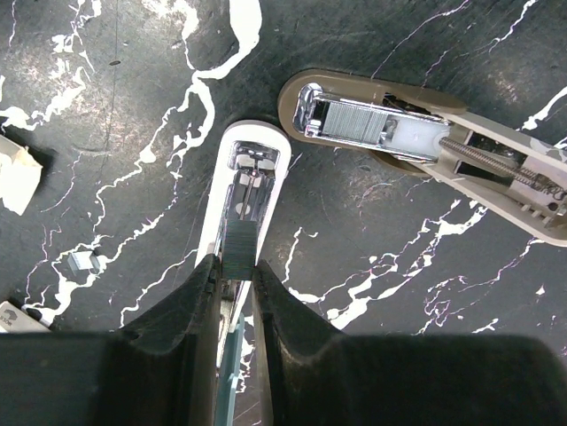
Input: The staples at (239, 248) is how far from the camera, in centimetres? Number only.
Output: 13.8
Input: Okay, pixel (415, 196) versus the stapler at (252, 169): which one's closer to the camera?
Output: stapler at (252, 169)
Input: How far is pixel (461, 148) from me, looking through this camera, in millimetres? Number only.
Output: 142
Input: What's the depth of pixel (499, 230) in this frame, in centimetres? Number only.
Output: 19.9
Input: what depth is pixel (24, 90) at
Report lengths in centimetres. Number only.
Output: 14.5
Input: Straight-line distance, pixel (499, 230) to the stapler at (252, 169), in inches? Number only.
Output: 5.0
